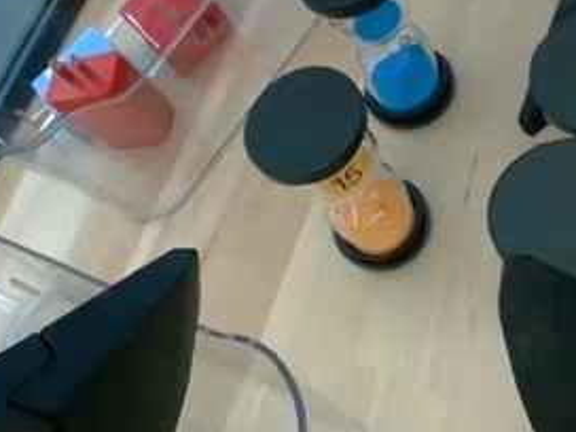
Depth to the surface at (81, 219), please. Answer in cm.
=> Maybe 40.9 cm.
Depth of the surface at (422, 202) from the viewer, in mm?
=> The depth is 321 mm.
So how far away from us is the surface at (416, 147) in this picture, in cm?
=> Estimated at 33.7 cm.
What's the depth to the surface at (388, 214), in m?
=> It's 0.297 m away.
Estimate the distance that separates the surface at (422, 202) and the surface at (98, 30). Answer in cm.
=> About 24.2 cm apart.
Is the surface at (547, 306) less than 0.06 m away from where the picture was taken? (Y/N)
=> N
